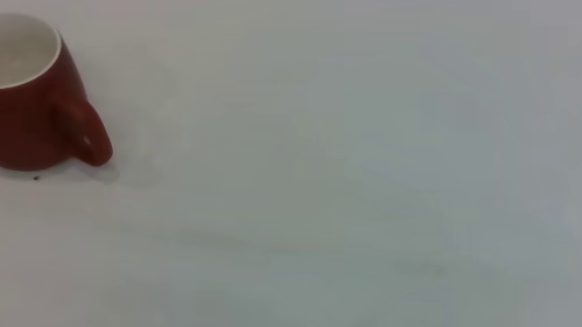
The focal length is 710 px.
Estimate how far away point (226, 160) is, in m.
0.586
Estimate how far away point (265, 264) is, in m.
0.537
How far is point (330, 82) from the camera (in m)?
0.642
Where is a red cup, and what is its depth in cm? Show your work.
Pixel: (29, 94)
Endpoints: (41, 20), (41, 169)
Apparent size = 169 − 20 = 149 px
Physical size ≈ 11.0 cm
Depth = focal length × physical size / apparent size = 710 × 11.0 / 149 = 52.4 cm
